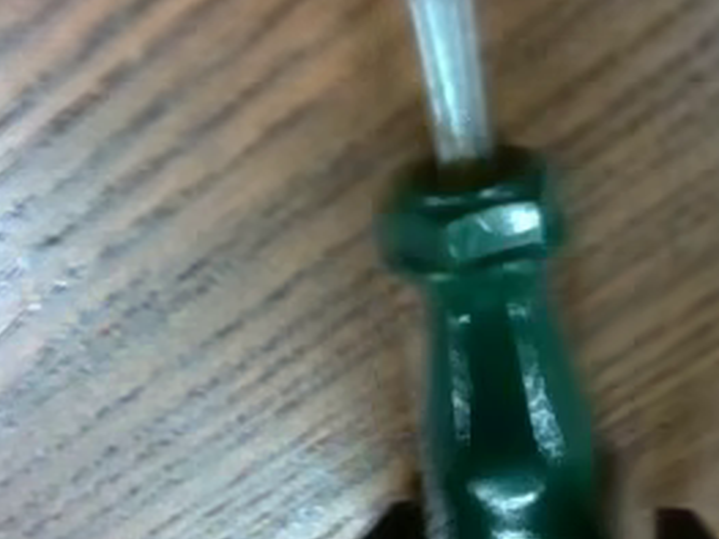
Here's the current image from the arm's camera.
Depth reading at pixel (326, 69), in inches? ~3.0 inches
Depth reading at pixel (310, 171), in inches? ~3.2 inches
Depth reading at pixel (496, 526), in inches? ~3.5 inches
Depth reading at pixel (258, 80), in inches? ~3.1 inches
Depth reading at pixel (110, 64), in inches? ~3.1 inches
Depth reading at pixel (83, 39), in inches? ~3.1 inches
how far away is pixel (703, 233) from the camera in this shot
Measure in inches. ~3.2 inches
Kindly provide the distance between pixel (83, 39) and pixel (258, 80). Measure in inches. ~0.6 inches
